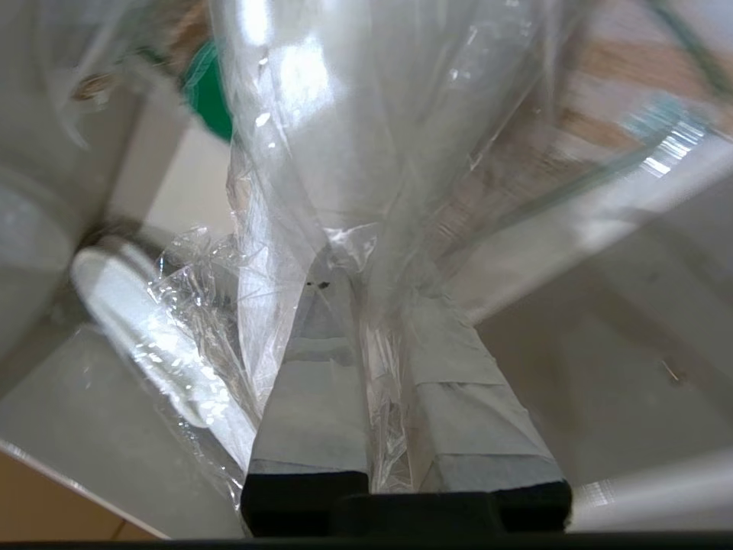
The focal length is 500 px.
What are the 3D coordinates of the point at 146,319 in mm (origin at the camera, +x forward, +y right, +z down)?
(381, -174, 35)

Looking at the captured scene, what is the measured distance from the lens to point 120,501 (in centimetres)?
39.7

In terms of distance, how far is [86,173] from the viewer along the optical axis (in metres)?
0.298

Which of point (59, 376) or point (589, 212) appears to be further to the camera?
point (59, 376)

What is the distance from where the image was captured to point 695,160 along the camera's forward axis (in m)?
0.266

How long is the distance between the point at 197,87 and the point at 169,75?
2.2 cm

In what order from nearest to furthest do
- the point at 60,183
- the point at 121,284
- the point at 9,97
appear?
the point at 9,97 → the point at 60,183 → the point at 121,284

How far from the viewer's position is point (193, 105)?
10.92 inches

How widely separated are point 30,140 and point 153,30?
0.268 feet

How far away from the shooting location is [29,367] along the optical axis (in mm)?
402

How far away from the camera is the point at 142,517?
40.1cm

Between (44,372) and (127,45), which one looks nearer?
(127,45)

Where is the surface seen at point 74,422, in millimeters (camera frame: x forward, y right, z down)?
(404, -250, 126)

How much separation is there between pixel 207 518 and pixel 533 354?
0.321 m

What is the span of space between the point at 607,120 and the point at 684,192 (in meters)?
0.078

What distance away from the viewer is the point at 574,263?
31.4 centimetres

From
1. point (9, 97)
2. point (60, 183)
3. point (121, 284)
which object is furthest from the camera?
point (121, 284)

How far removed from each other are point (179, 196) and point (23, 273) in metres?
0.117

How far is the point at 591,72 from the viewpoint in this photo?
221mm

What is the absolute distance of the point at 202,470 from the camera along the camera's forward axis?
0.449 metres

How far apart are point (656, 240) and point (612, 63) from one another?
10.5cm

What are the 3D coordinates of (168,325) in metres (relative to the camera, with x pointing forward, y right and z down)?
(0.379, -0.156, 0.039)

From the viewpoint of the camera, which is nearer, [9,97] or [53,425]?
[9,97]
